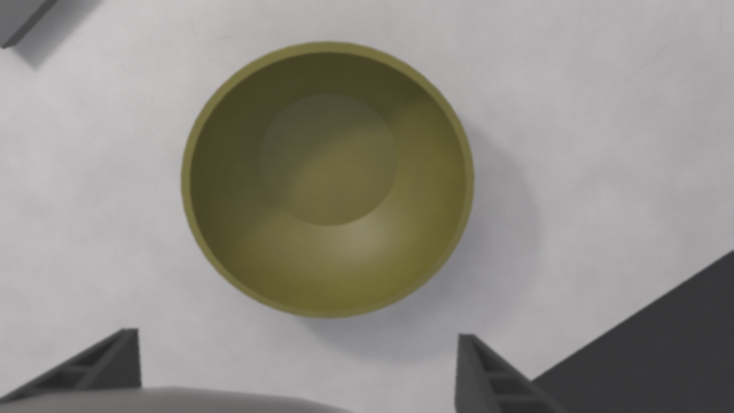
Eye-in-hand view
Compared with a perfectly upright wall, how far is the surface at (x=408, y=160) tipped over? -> 54 degrees
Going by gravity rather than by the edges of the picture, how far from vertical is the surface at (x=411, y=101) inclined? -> 39 degrees
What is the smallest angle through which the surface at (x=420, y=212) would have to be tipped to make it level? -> 49 degrees
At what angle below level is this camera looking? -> 68 degrees
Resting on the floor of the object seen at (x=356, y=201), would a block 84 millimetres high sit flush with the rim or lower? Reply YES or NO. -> NO
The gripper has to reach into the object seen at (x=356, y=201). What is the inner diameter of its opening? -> 118 millimetres
